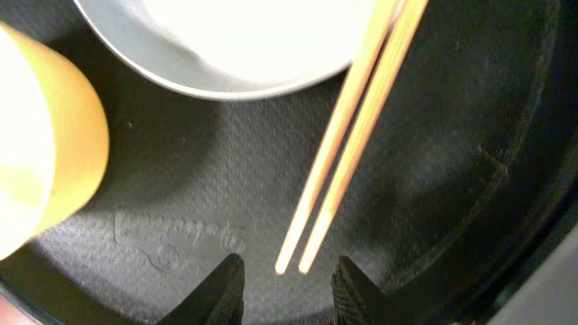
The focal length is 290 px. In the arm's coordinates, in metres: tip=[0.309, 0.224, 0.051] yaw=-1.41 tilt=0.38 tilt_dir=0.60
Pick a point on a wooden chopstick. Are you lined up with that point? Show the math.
Wooden chopstick: pixel (323, 221)
Spot straight below the gripper: (305, 220)
Gap right in the picture ≈ 0.009 m
Gap up in the picture ≈ 0.000 m
Picture right, in the arm's axes = (cos(yaw), sin(yaw)) = (cos(-1.41), sin(-1.41)) = (0.160, -0.987)
Picture up, in the arm's axes = (-sin(yaw), cos(yaw)) = (0.987, 0.160)
Move = gap right × picture right + gap up × picture up = 0.009 × (0.160, -0.987) + 0.000 × (0.987, 0.160) = (0.001, -0.009) m
New position = tip + move = (0.309, 0.224) + (0.001, -0.009) = (0.310, 0.215) m
Length of the move = √(0.001² + (-0.009)²) = 0.009 m
Lined up (within 0.02 m)? 0.009 < 0.02, so yes
